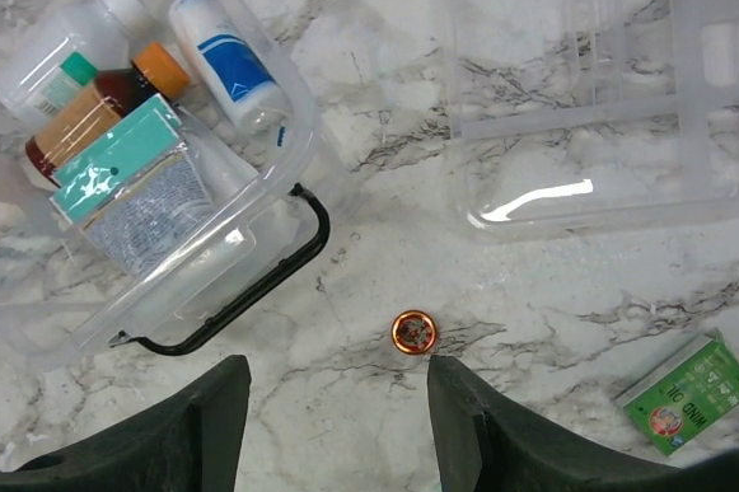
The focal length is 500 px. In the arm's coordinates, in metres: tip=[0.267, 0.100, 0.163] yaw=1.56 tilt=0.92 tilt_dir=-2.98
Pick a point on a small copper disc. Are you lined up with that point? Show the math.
Small copper disc: pixel (414, 333)
Going straight down, the gripper lands at: (399, 340)
Error right in the image ≈ 0.009 m
Error up in the image ≈ 0.004 m
Image right, in the arm's axes = (cos(yaw), sin(yaw)) = (cos(1.56), sin(1.56)) = (0.011, 1.000)
Image up, in the arm's axes = (-sin(yaw), cos(yaw)) = (-1.000, 0.011)
Move = error right × image right + error up × image up = 0.009 × (0.011, 1.000) + 0.004 × (-1.000, 0.011) = (-0.004, 0.009) m
New position = tip + move = (0.267, 0.100) + (-0.004, 0.009) = (0.263, 0.109) m
Length of the move = √((-0.004)² + 0.009²) = 0.010 m
Lined up (within 0.02 m)? 0.010 < 0.02, so yes
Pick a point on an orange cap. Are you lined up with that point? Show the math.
Orange cap: pixel (157, 65)
Going straight down, the gripper lands at: (399, 340)
Error right in the image ≈ -0.130 m
Error up in the image ≈ 0.157 m
Image right, in the arm's axes = (cos(yaw), sin(yaw)) = (cos(1.56), sin(1.56)) = (0.011, 1.000)
Image up, in the arm's axes = (-sin(yaw), cos(yaw)) = (-1.000, 0.011)
Move = error right × image right + error up × image up = -0.130 × (0.011, 1.000) + 0.157 × (-1.000, 0.011) = (-0.158, -0.128) m
New position = tip + move = (0.267, 0.100) + (-0.158, -0.128) = (0.109, -0.028) m
Length of the move = √((-0.158)² + (-0.128)²) = 0.203 m
Lined up (within 0.02 m)? 0.203 ≥ 0.02, so no
